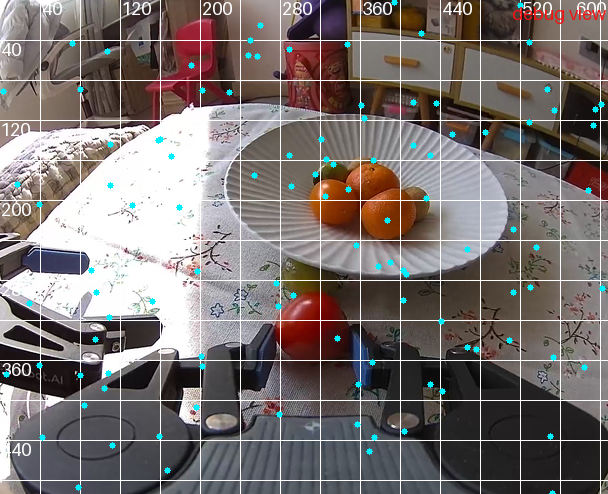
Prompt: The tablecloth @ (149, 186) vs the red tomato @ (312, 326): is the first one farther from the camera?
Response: Yep

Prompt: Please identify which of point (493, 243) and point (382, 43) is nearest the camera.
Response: Point (493, 243)

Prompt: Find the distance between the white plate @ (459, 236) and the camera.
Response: 183 mm

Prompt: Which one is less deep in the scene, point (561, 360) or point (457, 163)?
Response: Point (561, 360)

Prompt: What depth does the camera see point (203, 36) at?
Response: 1098 mm

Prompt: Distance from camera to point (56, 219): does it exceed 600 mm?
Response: Nope

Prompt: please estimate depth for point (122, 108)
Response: 1647 mm

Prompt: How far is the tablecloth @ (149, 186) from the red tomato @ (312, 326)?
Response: 261 mm

